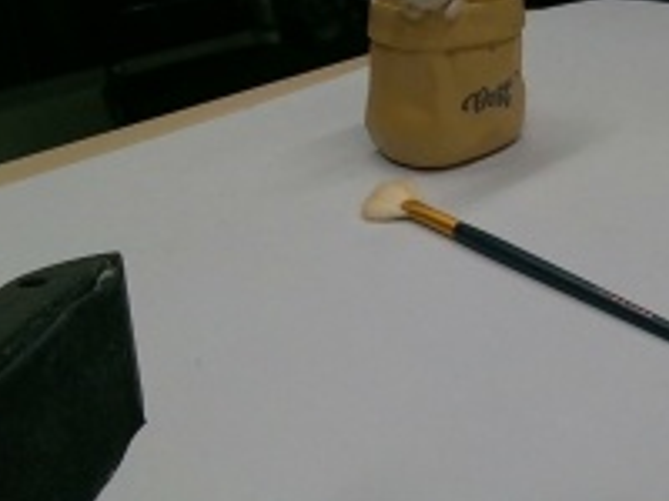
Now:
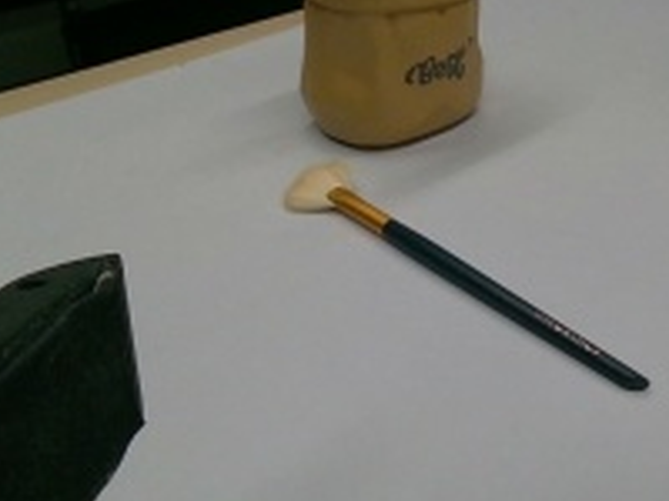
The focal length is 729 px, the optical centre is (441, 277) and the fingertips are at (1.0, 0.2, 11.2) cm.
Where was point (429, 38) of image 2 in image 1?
[482, 71]
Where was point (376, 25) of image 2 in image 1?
[436, 61]
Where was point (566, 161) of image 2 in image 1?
[605, 174]
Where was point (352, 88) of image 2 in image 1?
[415, 116]
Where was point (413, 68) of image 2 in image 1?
[468, 97]
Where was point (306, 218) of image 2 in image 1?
[382, 227]
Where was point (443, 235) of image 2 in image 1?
[506, 233]
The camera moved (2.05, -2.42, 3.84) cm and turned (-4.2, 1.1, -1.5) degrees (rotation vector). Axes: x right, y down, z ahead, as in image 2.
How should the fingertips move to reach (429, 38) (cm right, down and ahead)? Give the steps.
Same point in image 1: (482, 71)
Lens distortion: small
Corrected for the turn = (482, 71) rotated by (4.2, -1.1, 1.5) degrees = (475, 13)
Disparity in x = 475 − 429 = 46 px
Pixels from centre = 475 − 441 = 34 px
Depth = (focal length × move right − pixels from centre × move ahead) / disparity = (729 × 2.05 − 34 × 3.84) / 46 = (1494.45 − 130.56) / 46 = 1363.89 / 46 = 29.6 cm
Right of the camera = (x − centre x) × depth / focal length = (429 − 441) × 29.6 / 729 = -0.5 cm
Down from the camera = (y − centre y) × depth / focal length = (38 − 277) × 29.6 / 729 = -9.7 cm
From the fingertips = (right, down, depth) − fingertips = (-0.5, -9.7, 29.6) − (1.0, 0.2, 11.2) = (-1.5, -9.9, 18.4) cm
Would the fingertips close on that exact spot? no
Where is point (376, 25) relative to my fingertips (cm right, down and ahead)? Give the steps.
Same point in image 1: (436, 61)
Lens distortion: small
Corrected for the turn = (436, 61) rotated by (4.2, -1.1, 1.5) degrees = (428, 1)
Disparity in x = 428 − 376 = 52 px
Pixels from centre = 428 − 441 = -13 px
Depth = (focal length × move right − pixels from centre × move ahead) / disparity = (729 × 2.05 − (-13) × 3.84) / 52 = (1494.45 − (-49.92)) / 52 = 1544.37 / 52 = 29.7 cm
Right of the camera = (x − centre x) × depth / focal length = (376 − 441) × 29.7 / 729 = -2.6 cm
Down from the camera = (y − centre y) × depth / focal length = (25 − 277) × 29.7 / 729 = -10.3 cm
From the fingertips = (right, down, depth) − fingertips = (-2.6, -10.3, 29.7) − (1.0, 0.2, 11.2) = (-3.6, -10.5, 18.5) cm
Would the fingertips close on that exact spot? no
